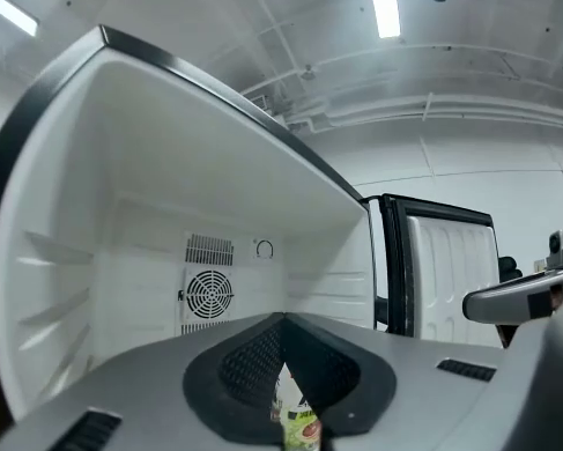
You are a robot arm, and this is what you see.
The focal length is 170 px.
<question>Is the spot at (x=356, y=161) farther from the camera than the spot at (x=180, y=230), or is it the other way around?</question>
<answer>spot at (x=356, y=161)</answer>
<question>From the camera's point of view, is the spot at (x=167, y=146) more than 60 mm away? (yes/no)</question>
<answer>yes</answer>
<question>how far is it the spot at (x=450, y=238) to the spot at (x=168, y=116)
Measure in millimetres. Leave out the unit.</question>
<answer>479</answer>
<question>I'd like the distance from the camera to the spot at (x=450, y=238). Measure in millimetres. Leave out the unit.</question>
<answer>275</answer>
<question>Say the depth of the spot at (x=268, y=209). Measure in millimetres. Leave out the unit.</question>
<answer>268</answer>
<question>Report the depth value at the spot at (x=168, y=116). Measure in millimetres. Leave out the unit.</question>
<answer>99</answer>
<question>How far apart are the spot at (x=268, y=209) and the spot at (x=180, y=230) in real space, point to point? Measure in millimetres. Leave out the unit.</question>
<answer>149</answer>
